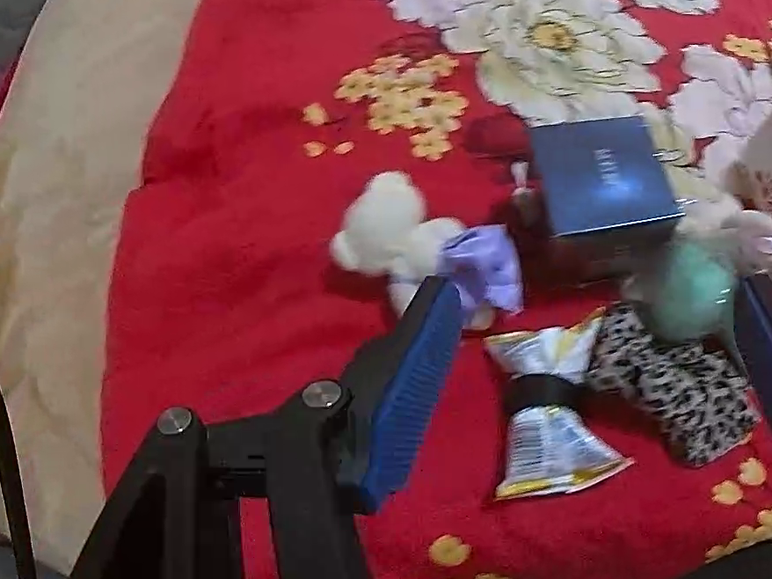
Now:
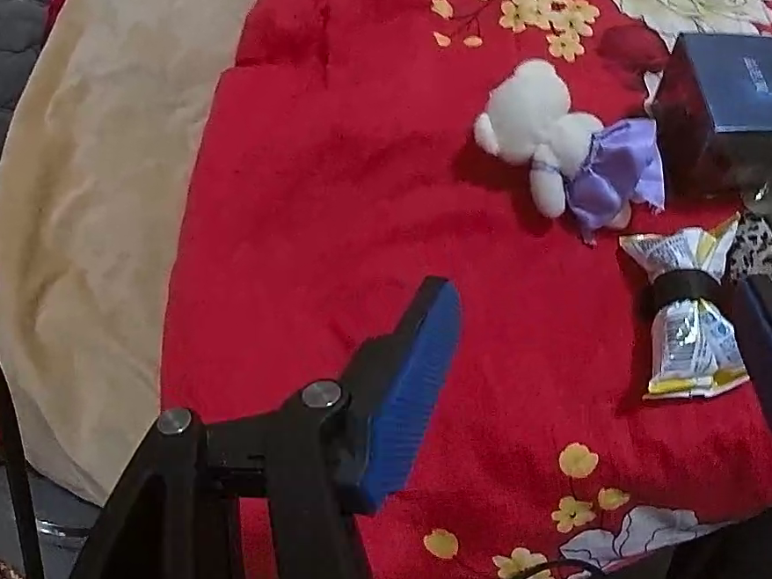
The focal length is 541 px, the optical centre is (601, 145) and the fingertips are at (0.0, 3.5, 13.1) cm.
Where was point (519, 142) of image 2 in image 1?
[374, 257]
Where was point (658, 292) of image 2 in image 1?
[512, 396]
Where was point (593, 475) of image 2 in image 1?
[467, 563]
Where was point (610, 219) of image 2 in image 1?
[468, 324]
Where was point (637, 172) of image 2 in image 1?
[485, 280]
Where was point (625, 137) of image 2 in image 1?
[473, 246]
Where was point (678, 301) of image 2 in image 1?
[528, 408]
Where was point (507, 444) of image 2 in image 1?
[383, 536]
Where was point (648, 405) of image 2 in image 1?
[510, 502]
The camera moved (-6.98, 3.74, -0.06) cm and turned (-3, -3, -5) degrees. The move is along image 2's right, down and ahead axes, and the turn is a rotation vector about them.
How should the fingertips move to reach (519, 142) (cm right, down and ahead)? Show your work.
Match in image 1: (374, 257)
Lens distortion: too large to triangulate
Estimated depth ≈ 27.8 cm
Right of the camera = (x - centre x) * depth / focal length = (519 - 601) * 27.8 / 541 = -4.2 cm
Down from the camera = (y - centre y) * depth / focal length = (142 - 145) * 27.8 / 541 = -0.2 cm
Offset = (right, down, depth) - fingertips = (-4.2, -0.2, 27.8) - (0.0, 3.5, 13.1) = (-4.2, -3.7, 14.7) cm
Would the fingertips close on that exact spot? no
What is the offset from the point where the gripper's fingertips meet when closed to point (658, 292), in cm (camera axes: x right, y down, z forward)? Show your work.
Match in image 1: (512, 396)
Lens distortion: too large to triangulate
Estimated depth ≈ 26.0 cm
Right of the camera ≈ 2.8 cm
Down from the camera ≈ 7.3 cm
Offset = (right, down, depth) - fingertips = (2.8, 7.3, 26.0) - (0.0, 3.5, 13.1) = (2.8, 3.8, 12.9) cm
Would the fingertips close on that exact spot? no
